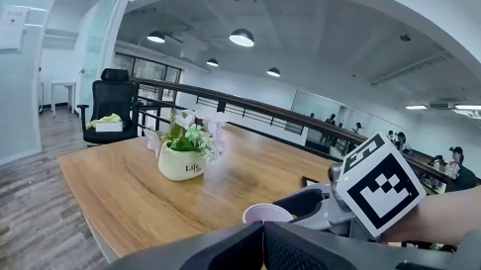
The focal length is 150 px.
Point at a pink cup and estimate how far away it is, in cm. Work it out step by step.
Pixel: (267, 214)
Edge pixels: (242, 214), (288, 212)
Size in pixels = sqrt((288 - 242)^2 + (214 - 212)^2) = 46 px
Physical size: about 7.5 cm
Depth = focal length * physical size / size in pixels = 150 * 7.5 / 46 = 24.5 cm
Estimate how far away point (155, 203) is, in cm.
26.1
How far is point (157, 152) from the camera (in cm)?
29.3
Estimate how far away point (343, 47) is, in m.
3.584
